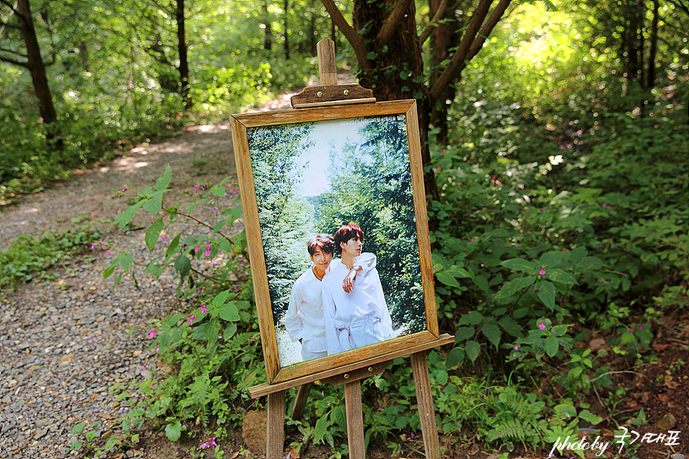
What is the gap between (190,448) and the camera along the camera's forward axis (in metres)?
2.14

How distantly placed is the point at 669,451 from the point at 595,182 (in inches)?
103

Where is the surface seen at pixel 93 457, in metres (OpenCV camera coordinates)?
(-1.18, 1.07, 2.09)

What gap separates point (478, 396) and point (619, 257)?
1706mm

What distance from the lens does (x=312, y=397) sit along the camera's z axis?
7.57 ft

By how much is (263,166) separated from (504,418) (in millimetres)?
1741

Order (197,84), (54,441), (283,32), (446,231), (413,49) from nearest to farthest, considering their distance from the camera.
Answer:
1. (54,441)
2. (413,49)
3. (446,231)
4. (197,84)
5. (283,32)

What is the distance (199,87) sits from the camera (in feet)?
29.0

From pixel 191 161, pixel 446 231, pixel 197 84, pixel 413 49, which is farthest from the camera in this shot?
pixel 197 84

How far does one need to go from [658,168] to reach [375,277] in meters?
3.52

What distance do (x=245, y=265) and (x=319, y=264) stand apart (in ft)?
5.99

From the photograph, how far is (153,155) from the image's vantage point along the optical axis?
6.71 m

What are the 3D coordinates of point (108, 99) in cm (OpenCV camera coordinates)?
(-406, -223, 763)

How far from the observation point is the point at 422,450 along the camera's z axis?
216 cm

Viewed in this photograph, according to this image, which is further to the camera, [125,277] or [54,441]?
[125,277]

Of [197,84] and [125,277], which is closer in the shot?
[125,277]

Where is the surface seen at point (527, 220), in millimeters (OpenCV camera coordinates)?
(1481, -73, 3607)

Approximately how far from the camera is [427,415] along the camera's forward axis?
1.86 meters

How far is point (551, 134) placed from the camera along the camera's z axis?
5.98m

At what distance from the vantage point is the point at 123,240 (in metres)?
4.13

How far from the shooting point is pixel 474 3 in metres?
5.89

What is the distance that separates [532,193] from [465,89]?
3972 mm
